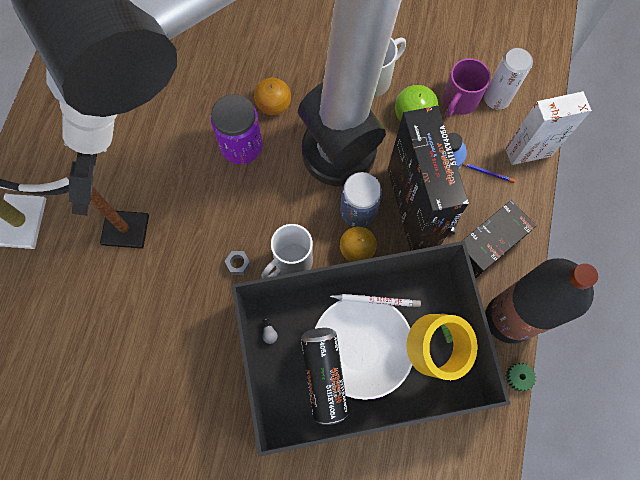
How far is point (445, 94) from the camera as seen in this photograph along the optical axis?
3.801 ft

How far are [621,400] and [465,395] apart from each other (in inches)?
16.84

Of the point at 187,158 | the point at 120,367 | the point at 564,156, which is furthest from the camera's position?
the point at 564,156

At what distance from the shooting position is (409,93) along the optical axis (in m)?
1.106

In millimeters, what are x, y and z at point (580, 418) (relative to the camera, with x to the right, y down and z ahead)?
(604, 414, 1391)

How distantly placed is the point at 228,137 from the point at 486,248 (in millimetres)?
479

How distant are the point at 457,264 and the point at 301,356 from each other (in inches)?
12.13

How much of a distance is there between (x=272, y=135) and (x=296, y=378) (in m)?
0.461

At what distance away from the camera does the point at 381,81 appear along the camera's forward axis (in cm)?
113.3

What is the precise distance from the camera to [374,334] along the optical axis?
1008 mm

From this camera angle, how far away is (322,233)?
1.098 m

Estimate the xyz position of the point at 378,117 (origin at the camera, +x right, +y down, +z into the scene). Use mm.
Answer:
(114, -239, 1170)

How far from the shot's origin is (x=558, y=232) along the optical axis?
1.830 meters

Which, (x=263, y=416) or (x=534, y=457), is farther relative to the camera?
(x=534, y=457)

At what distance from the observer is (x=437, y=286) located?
3.498ft

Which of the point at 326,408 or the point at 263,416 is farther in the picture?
the point at 263,416

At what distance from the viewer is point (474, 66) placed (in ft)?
3.716

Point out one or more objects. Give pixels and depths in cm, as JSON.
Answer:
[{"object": "nut", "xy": [234, 256], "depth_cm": 106.9}, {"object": "gear", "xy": [516, 379], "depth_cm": 100.2}]
